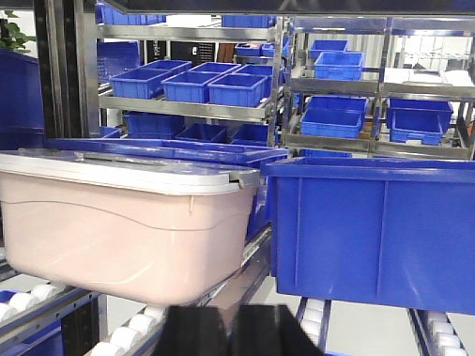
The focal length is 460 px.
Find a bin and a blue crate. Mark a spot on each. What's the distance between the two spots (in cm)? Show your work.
Bin: at (116, 226), depth ≈ 50.6 cm
Blue crate: at (393, 236), depth ≈ 55.8 cm
Gap across the image ≈ 32.2 cm
Depth gap = 55.8 − 50.6 = 5.2 cm
Total distance = √(gap across the image² + depth gap²) = √(32.2² + 5.2²) = 32.6 cm
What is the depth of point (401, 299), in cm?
57.5
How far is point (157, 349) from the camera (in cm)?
9.6
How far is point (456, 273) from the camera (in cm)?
55.0
